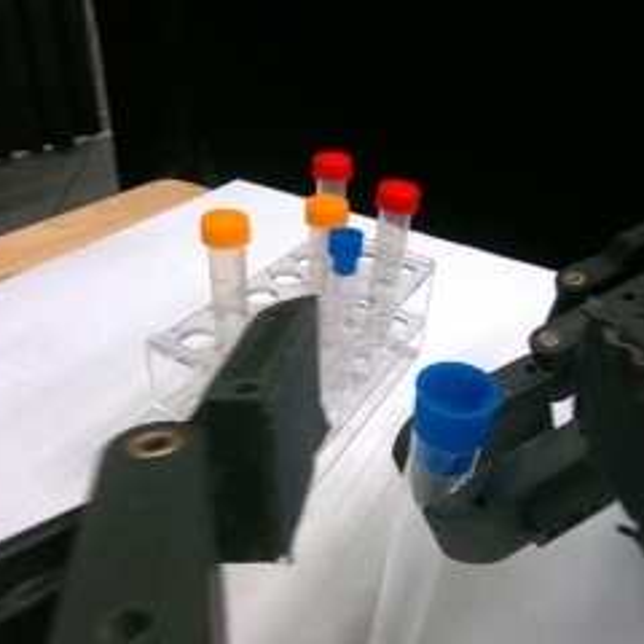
### Looking at the picture, what's the actual width of the blue cap at (457,390)?
0.6 inches

### Measure longest side of the blue cap at (457,390).
0.9 inches

